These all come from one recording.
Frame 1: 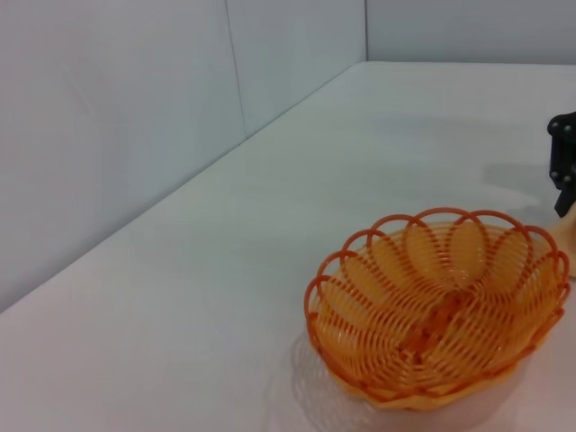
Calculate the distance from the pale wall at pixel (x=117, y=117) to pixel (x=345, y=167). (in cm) 23.4 cm
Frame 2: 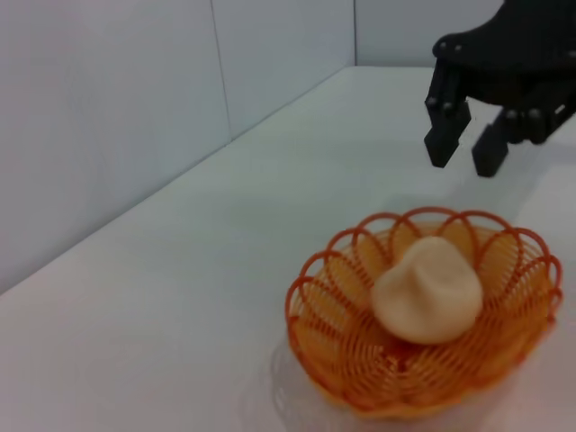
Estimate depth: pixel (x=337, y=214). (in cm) 48.1 cm
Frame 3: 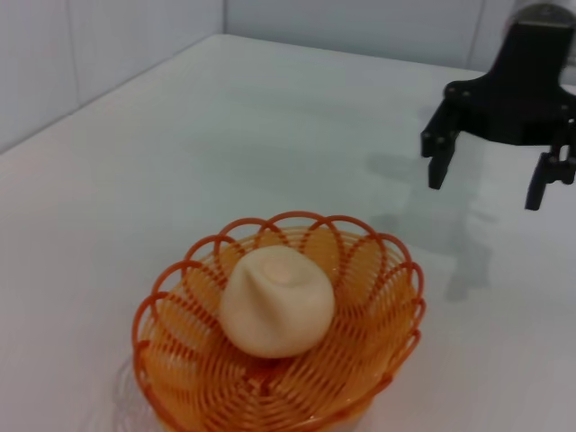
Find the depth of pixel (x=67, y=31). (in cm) 52.5 cm
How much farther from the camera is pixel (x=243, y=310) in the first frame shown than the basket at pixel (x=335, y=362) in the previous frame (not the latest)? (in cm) 8.6 cm
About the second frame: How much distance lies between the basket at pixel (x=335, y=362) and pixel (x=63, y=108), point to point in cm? 29.0 cm
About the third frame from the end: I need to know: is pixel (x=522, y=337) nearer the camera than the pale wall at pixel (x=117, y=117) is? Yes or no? yes
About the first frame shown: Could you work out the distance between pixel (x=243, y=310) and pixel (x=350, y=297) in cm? 8.3 cm
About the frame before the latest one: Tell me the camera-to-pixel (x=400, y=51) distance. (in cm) 89.2 cm
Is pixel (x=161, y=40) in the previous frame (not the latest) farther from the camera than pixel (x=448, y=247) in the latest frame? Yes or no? yes
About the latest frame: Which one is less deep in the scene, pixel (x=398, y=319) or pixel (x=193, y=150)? pixel (x=398, y=319)
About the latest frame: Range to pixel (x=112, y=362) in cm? 30.0 cm
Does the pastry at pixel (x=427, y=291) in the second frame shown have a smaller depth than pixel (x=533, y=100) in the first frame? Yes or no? yes
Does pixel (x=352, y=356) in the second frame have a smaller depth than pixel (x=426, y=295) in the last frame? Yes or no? yes
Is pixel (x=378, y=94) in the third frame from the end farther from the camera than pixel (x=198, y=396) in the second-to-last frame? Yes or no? yes
